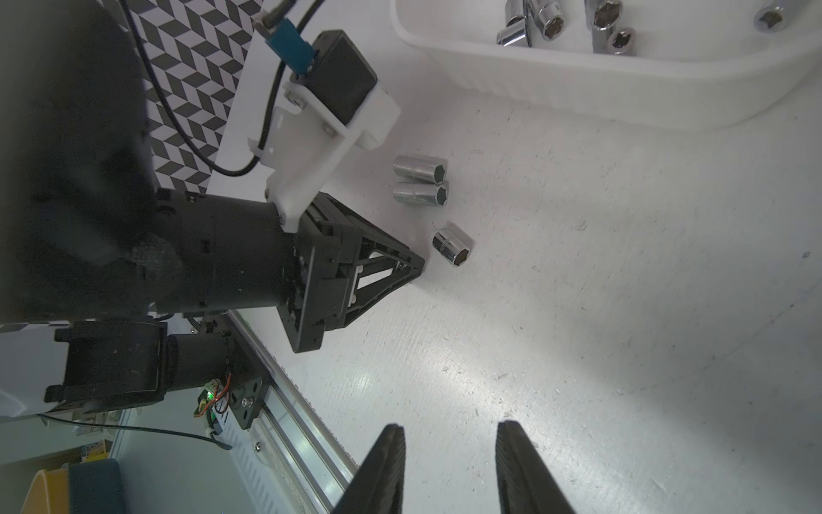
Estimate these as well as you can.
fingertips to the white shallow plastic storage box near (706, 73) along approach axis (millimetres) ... 58
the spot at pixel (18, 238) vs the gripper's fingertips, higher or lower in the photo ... higher
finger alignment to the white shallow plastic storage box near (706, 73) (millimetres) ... right 95; up 99
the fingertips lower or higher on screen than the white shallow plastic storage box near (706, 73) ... lower
